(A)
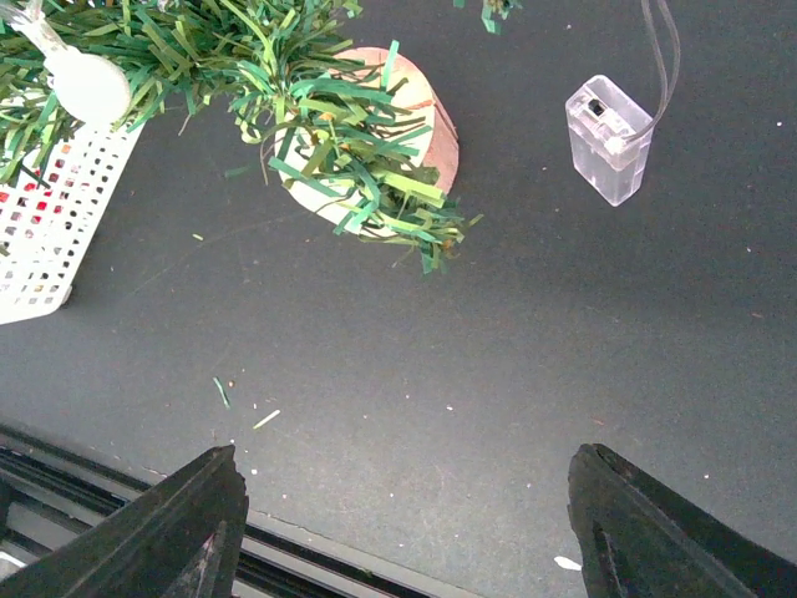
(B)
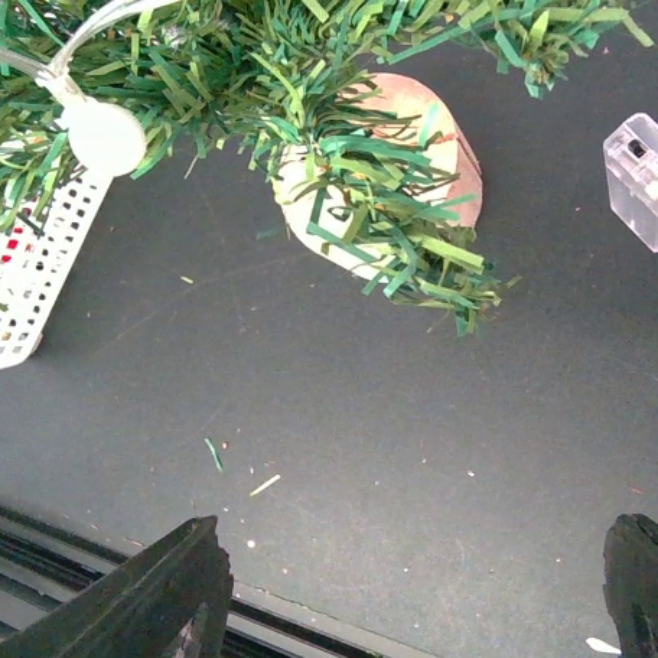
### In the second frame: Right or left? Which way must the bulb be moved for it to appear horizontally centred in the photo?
right

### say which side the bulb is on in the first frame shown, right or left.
left

